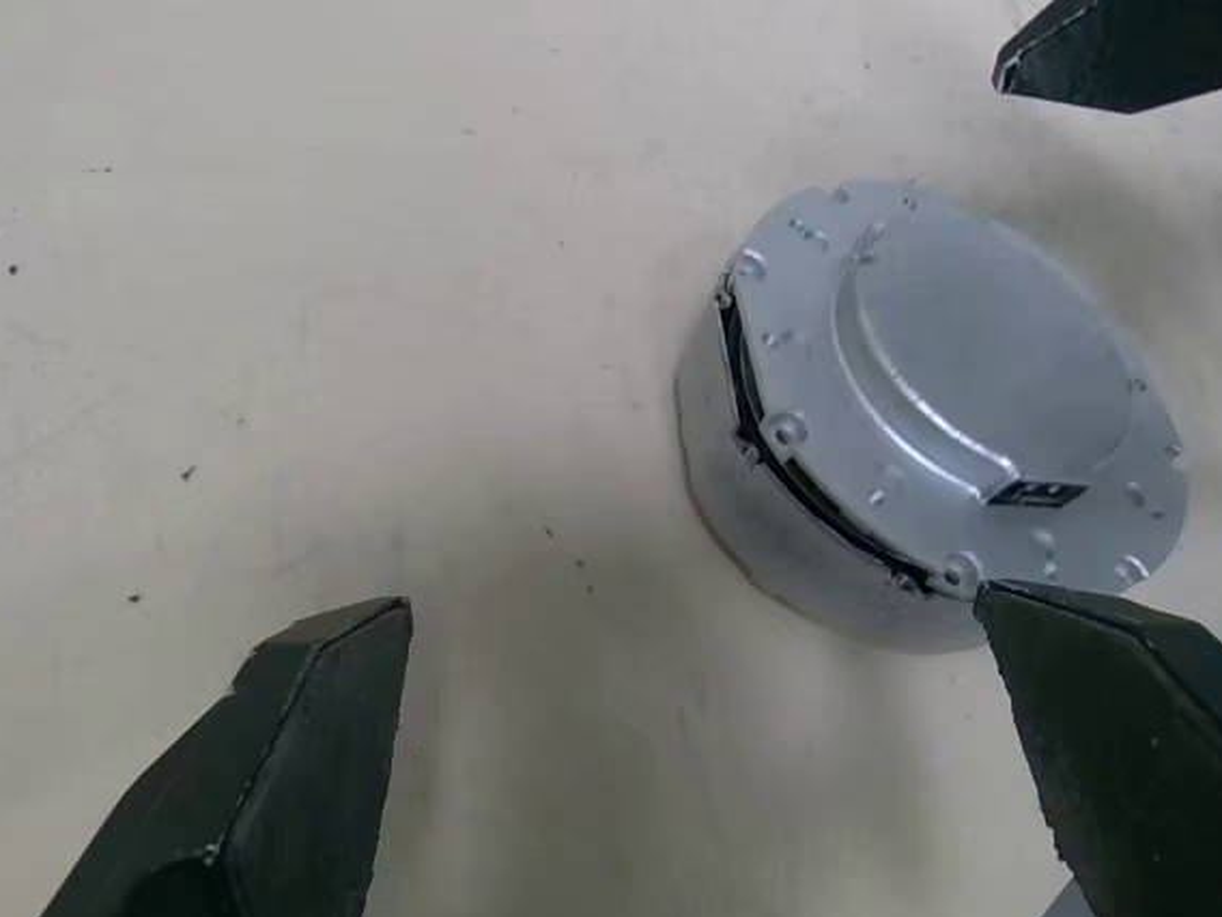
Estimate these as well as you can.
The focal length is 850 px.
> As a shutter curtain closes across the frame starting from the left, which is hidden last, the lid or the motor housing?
the lid
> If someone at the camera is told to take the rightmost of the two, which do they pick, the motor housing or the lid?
the lid
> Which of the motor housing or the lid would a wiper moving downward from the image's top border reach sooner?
the lid
